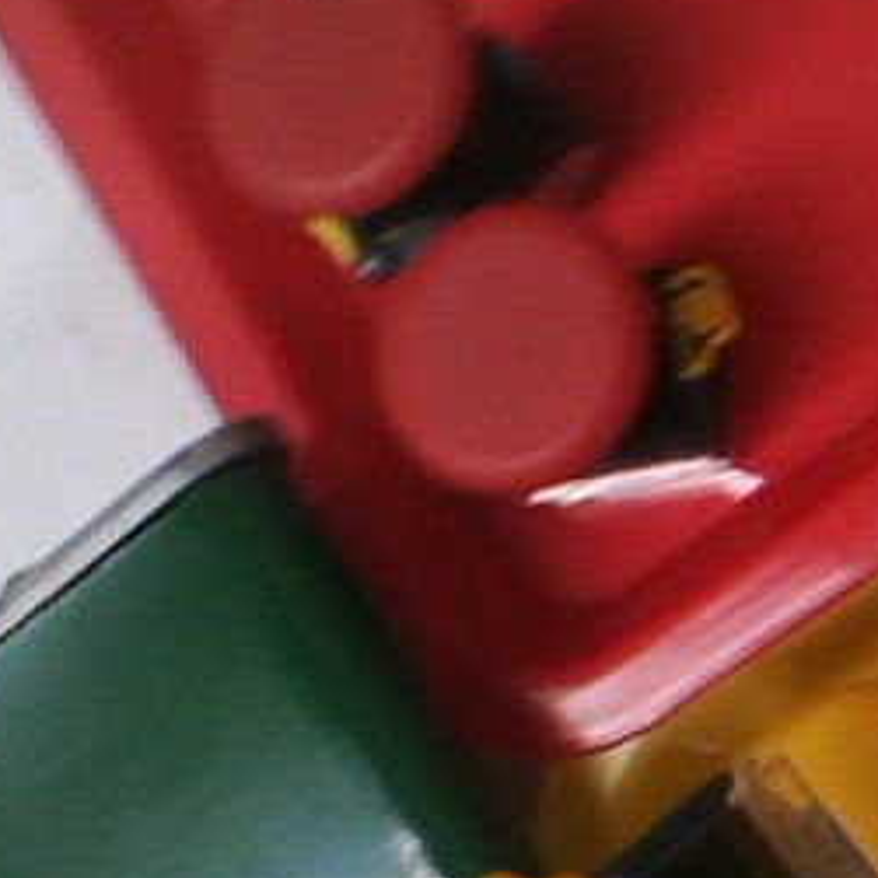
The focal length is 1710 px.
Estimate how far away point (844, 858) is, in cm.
13.8
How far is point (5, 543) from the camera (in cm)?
32.6
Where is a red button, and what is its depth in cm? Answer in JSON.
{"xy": [344, 43], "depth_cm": 22.5}
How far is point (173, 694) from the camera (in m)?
0.240
